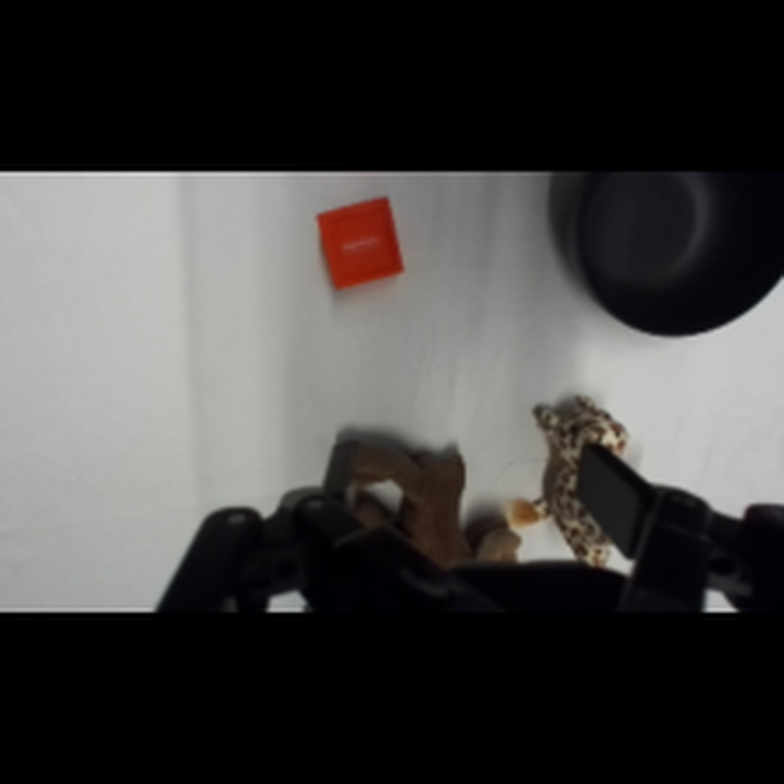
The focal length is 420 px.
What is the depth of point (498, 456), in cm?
42.2
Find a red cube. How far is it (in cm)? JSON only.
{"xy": [358, 243], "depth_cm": 31.8}
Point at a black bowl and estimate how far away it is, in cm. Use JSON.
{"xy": [673, 246], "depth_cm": 37.1}
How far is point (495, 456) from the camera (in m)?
0.422
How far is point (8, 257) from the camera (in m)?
0.360
